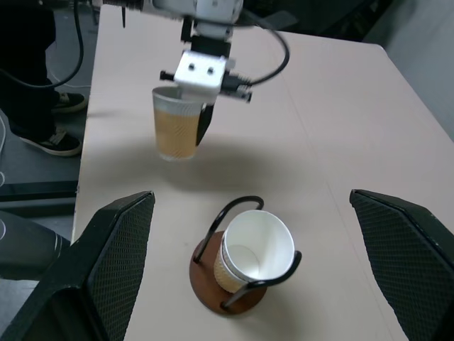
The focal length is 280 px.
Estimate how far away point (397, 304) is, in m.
0.076
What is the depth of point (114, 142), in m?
0.434
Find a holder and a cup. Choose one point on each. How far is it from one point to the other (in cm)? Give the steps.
Holder: at (223, 302), depth: about 32.2 cm
Cup: at (177, 115), depth: about 29.8 cm
Difference in the image plane: about 21.6 cm
Depth difference = 32.2 - 29.8 = 2.4 cm
Straight-line distance = sqrt(difference in the image plane^2 + depth difference^2) = sqrt(21.6^2 + 2.4^2) = 21.7 cm
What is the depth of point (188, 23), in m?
0.296
